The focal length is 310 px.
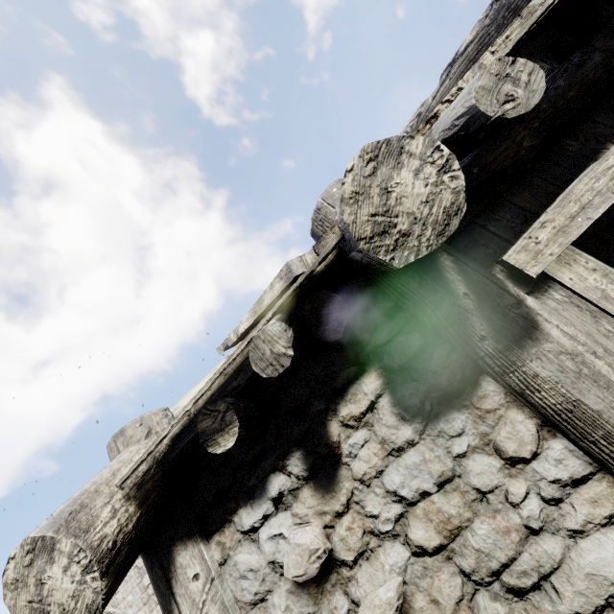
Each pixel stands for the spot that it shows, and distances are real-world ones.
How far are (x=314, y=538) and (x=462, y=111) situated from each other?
90.2 inches

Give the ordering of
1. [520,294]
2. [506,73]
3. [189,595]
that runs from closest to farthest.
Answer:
[506,73] → [520,294] → [189,595]

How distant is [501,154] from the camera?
2.05 metres

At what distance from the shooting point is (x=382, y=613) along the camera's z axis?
5.08 feet

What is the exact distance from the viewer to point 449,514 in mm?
1654

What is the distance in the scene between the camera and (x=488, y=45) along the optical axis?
2588 millimetres

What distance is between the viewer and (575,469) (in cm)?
150

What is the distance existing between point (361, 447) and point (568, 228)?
5.95ft

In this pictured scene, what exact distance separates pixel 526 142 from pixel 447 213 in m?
1.26

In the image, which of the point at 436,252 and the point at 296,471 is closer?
the point at 436,252

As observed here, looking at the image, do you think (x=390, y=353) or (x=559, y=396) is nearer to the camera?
(x=559, y=396)

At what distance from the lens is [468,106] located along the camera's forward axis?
1230 millimetres

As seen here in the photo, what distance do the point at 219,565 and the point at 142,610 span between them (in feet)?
59.1

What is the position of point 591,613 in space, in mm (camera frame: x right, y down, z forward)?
(1262, 1360, 1362)

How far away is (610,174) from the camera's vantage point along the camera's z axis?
1811 millimetres

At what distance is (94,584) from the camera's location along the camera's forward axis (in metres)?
1.49

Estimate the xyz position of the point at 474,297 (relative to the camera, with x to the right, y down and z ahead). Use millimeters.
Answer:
(939, -51, 1722)

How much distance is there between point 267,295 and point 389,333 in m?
0.85

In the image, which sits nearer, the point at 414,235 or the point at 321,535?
the point at 414,235

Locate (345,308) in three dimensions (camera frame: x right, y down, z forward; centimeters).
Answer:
(24, 1, 189)

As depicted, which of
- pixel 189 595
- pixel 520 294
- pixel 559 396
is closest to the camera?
pixel 559 396

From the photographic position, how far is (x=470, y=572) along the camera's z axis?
156 centimetres

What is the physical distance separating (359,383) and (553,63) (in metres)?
2.87
